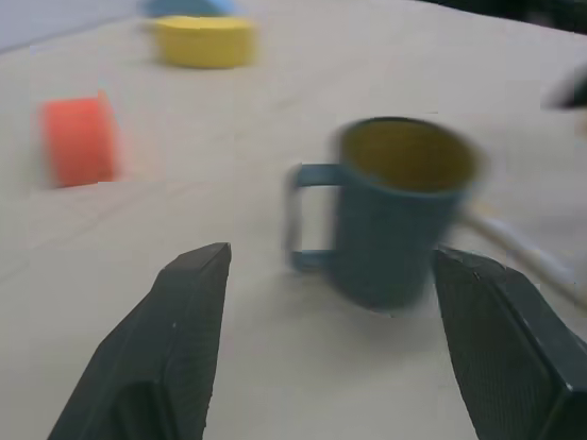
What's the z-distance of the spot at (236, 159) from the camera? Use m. 0.381
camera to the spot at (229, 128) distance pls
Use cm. 42.8
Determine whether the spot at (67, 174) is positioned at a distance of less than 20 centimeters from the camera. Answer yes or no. no
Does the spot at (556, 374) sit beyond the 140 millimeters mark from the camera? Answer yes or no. no
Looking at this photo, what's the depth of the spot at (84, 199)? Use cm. 32.7
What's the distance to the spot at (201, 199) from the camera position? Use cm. 33.3
